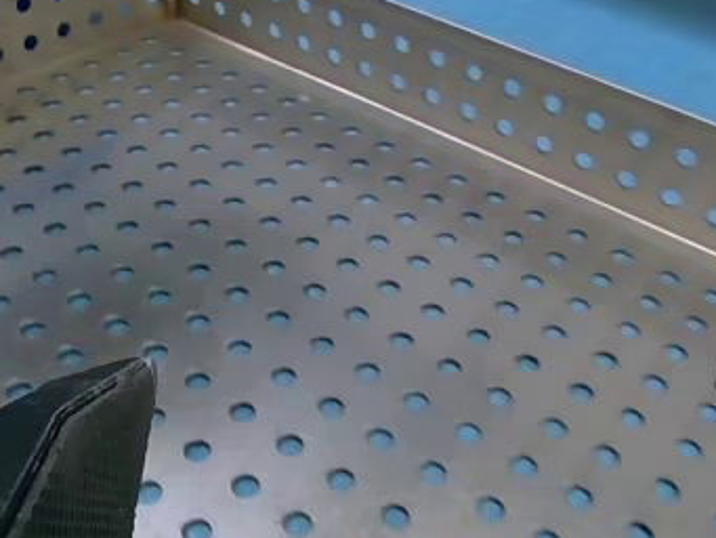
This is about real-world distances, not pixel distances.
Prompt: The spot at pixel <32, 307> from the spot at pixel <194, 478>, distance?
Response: The actual distance between the spot at pixel <32, 307> and the spot at pixel <194, 478> is close to 2.8 in.

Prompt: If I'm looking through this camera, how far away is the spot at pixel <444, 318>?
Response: The camera sees the spot at pixel <444, 318> at a depth of 9.0 in.

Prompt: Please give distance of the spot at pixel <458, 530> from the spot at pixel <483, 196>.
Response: The distance from the spot at pixel <458, 530> to the spot at pixel <483, 196> is 5.0 in.

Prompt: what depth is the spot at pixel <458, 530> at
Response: Looking through the camera, the spot at pixel <458, 530> is about 7.0 in away.

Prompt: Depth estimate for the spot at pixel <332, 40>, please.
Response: Relative to the camera, the spot at pixel <332, 40> sits at a depth of 12.4 in.

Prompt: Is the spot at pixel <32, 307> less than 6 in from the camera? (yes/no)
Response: No

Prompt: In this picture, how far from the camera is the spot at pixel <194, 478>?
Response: From the lens, the spot at pixel <194, 478> is about 7.1 in away.

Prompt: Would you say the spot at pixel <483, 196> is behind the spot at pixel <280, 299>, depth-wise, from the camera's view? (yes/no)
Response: Yes

